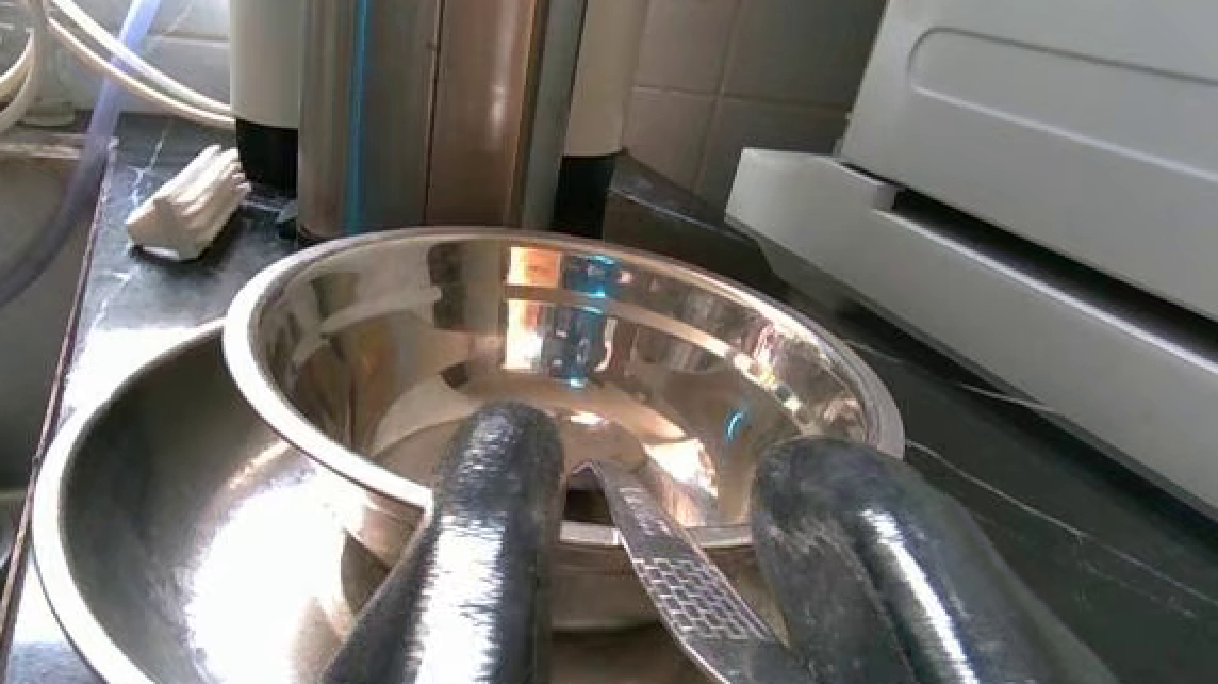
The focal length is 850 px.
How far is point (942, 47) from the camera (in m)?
0.440
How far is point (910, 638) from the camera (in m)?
0.063
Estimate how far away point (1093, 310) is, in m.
0.369
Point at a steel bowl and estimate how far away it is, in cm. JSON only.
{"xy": [369, 342], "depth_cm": 21.3}
